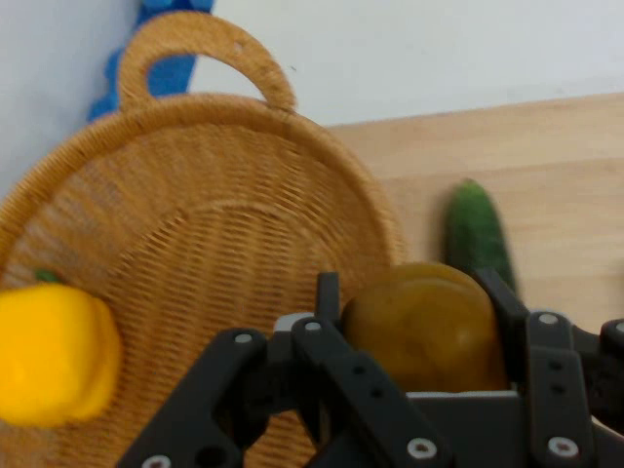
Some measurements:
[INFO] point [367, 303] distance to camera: 17 centimetres
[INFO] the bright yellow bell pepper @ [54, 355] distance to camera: 31 centimetres
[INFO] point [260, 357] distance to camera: 14 centimetres
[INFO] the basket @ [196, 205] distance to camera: 39 centimetres
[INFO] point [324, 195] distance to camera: 36 centimetres
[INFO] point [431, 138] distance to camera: 38 centimetres
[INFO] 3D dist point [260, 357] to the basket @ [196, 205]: 27 centimetres
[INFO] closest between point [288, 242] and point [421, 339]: point [421, 339]
